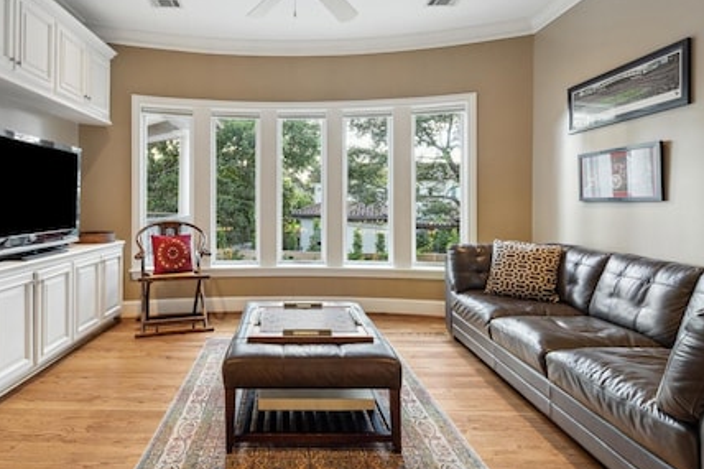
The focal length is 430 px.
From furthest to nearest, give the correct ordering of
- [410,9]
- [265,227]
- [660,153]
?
1. [265,227]
2. [410,9]
3. [660,153]

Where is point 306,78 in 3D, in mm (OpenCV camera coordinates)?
(-522, -1719, 4634)

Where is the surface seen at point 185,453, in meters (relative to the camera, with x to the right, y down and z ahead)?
(-0.83, 1.06, 2.07)

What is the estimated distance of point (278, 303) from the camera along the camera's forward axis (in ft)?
10.1

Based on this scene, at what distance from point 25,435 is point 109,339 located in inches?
62.5

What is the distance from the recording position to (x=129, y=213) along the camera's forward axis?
4.18m

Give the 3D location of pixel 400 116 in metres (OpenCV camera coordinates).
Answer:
(0.48, -1.28, 4.73)

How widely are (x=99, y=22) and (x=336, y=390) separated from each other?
4022mm

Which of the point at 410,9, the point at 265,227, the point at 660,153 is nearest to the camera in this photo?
the point at 660,153

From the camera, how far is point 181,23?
3.91m

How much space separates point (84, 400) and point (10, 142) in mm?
1742

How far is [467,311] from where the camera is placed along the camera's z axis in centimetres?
358

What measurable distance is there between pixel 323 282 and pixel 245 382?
109 inches

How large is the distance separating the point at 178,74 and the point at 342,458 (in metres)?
3.92

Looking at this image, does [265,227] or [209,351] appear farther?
[265,227]

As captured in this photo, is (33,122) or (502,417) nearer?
(502,417)

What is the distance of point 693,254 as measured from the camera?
3.01 metres

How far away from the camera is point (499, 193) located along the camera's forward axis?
4710 mm

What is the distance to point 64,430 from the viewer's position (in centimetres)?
218

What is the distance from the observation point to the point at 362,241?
4894mm

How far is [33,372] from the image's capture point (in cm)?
268

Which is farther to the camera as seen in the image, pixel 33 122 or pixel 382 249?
pixel 382 249

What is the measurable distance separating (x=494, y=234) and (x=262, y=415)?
3152 mm
